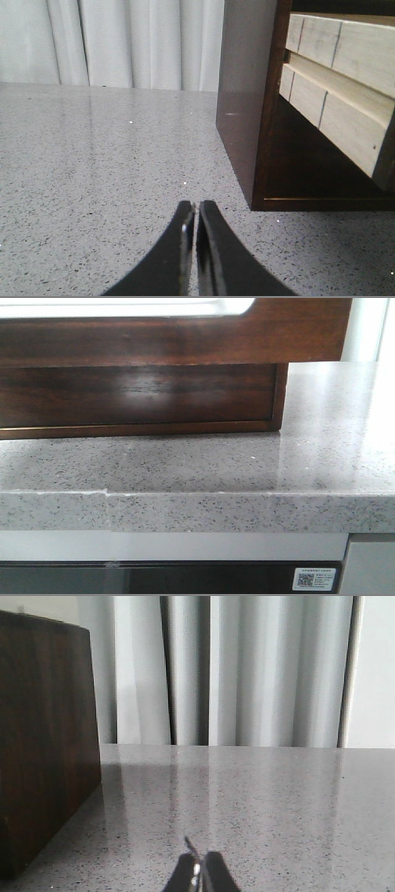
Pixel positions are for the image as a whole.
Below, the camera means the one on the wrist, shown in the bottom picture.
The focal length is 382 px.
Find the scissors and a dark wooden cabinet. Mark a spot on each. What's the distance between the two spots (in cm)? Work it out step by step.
Scissors: pixel (191, 844), depth ~ 37.5 cm
Dark wooden cabinet: pixel (28, 737), depth ~ 32.8 cm
Offset across the image ~ 17.0 cm
Depth offset = 37.5 - 32.8 = 4.7 cm
Total distance = sqrt(offset across the image**2 + depth offset**2) = sqrt(17.0**2 + 4.7**2) = 17.6 cm
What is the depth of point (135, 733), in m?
0.768
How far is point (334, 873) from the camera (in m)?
0.322
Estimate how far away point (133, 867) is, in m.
0.335
